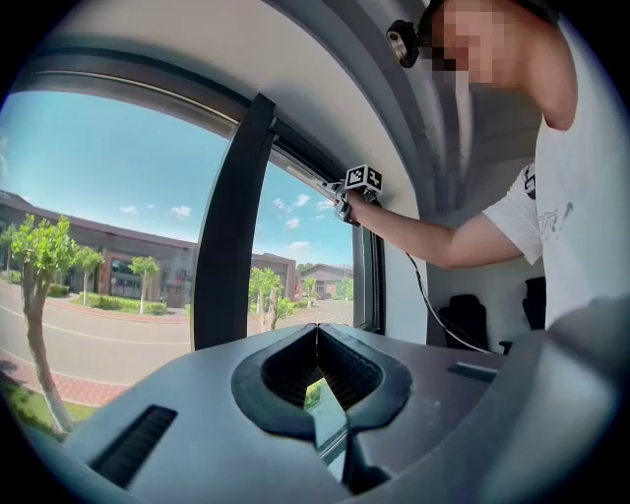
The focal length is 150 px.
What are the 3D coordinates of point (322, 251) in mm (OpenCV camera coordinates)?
(22, -2, 681)

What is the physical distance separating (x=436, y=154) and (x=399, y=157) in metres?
0.487

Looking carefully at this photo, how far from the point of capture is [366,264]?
0.958 metres

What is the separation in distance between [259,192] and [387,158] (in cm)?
65.7

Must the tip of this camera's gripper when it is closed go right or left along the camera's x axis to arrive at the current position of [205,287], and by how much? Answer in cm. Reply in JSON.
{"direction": "left", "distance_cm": 21.5}

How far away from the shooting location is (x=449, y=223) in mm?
1421

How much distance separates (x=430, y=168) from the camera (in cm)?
91.0

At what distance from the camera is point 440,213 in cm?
151.0

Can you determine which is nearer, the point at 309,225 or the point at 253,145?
the point at 253,145

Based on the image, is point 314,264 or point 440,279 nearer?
point 314,264

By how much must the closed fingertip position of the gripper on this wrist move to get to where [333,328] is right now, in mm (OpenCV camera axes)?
(3, 0, -13)

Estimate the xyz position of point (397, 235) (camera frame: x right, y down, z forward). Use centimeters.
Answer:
(20.2, -4.1, 35.1)

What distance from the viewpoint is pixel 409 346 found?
2.54 inches

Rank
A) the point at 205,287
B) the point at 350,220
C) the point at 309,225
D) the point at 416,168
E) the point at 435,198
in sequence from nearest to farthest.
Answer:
the point at 205,287, the point at 350,220, the point at 309,225, the point at 416,168, the point at 435,198

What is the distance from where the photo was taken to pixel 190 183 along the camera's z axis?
0.302 metres

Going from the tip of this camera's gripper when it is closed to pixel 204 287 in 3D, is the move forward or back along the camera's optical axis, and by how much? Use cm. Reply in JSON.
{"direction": "forward", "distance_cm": 12.2}

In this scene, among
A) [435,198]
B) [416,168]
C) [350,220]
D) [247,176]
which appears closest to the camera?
[247,176]

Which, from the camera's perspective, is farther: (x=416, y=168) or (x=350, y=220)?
(x=416, y=168)

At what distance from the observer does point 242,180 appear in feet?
1.035

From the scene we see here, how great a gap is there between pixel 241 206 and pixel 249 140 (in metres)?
0.198

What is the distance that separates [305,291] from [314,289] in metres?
0.054

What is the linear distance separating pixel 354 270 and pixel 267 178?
0.705 metres

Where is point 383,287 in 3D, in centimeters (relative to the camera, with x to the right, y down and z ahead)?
(42.5, 23.3, 90.3)

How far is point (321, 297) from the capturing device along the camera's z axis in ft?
2.135

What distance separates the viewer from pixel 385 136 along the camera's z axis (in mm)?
514

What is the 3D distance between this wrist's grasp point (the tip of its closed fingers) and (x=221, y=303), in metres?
0.243

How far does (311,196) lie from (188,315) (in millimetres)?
620
